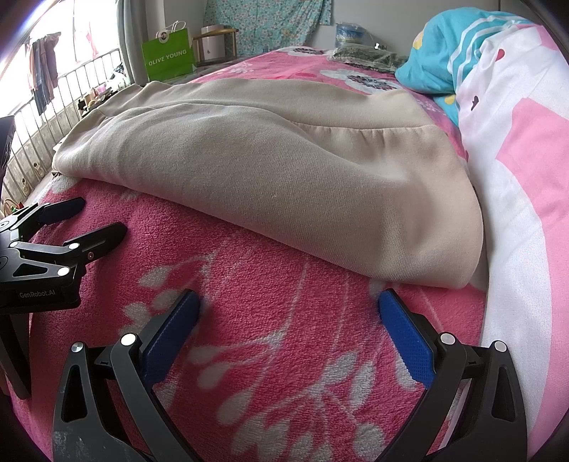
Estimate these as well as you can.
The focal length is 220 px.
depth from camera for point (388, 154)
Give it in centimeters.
From where the picture was taken, point (388, 154) is about 15 centimeters away.
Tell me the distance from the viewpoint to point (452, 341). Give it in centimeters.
From the viewpoint of this photo, point (452, 341) is 5 centimeters away.
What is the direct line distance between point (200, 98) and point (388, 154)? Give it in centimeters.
The actual distance between point (200, 98) and point (388, 154) is close to 23 centimeters.
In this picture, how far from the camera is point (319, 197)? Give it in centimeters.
Measured from the camera, point (319, 197) is 10 centimeters away.
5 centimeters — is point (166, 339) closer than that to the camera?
No.
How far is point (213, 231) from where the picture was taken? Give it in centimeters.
The camera sees point (213, 231) at a depth of 12 centimeters.
